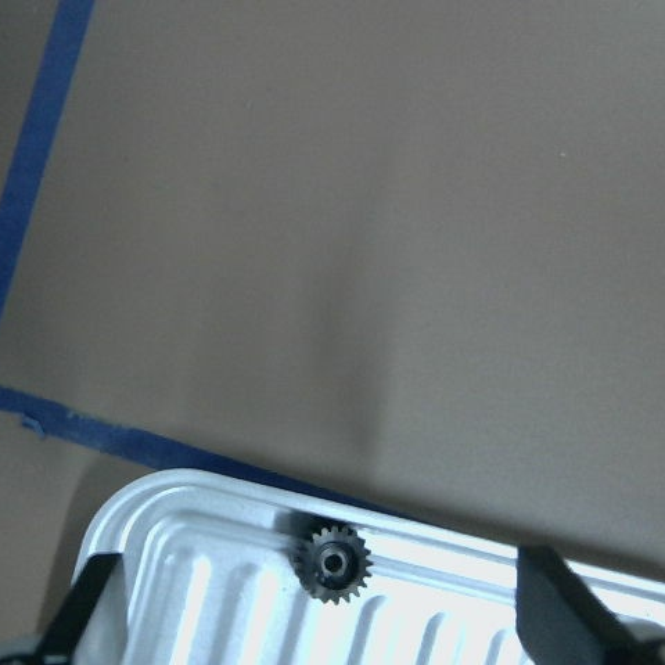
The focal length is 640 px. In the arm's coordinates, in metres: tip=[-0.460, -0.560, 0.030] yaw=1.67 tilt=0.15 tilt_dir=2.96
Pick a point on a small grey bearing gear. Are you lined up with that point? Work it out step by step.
Small grey bearing gear: pixel (331, 561)
Spot straight below the gripper: (305, 533)
Offset right in the image ≈ 0.007 m
Offset up in the image ≈ -0.008 m
Image right, in the arm's axes = (cos(yaw), sin(yaw)) = (cos(1.67), sin(1.67)) = (-0.099, 0.995)
Image up, in the arm's axes = (-sin(yaw), cos(yaw)) = (-0.995, -0.099)
Move = offset right * image right + offset up * image up = 0.007 * (-0.099, 0.995) + (-0.008) * (-0.995, -0.099) = (0.007, 0.008) m
Target = tip + move = (-0.460, -0.560) + (0.007, 0.008) = (-0.453, -0.552) m
Distance to move = sqrt(0.007^2 + 0.008^2) = 0.011 m
Lined up (within 0.02 m)? 0.011 < 0.02, so yes
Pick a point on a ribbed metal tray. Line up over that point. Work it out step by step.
Ribbed metal tray: pixel (212, 595)
Spot straight below the gripper: (305, 533)
Offset right in the image ≈ -0.027 m
Offset up in the image ≈ -0.018 m
Image right, in the arm's axes = (cos(yaw), sin(yaw)) = (cos(1.67), sin(1.67)) = (-0.099, 0.995)
Image up, in the arm's axes = (-sin(yaw), cos(yaw)) = (-0.995, -0.099)
Move = offset right * image right + offset up * image up = -0.027 * (-0.099, 0.995) + (-0.018) * (-0.995, -0.099) = (0.021, -0.025) m
Target = tip + move = (-0.460, -0.560) + (0.021, -0.025) = (-0.439, -0.585) m
Distance to move = sqrt(0.021^2 + (-0.025)^2) = 0.033 m
Lined up before moving (within 0.02 m)? 0.033 >= 0.02, so no
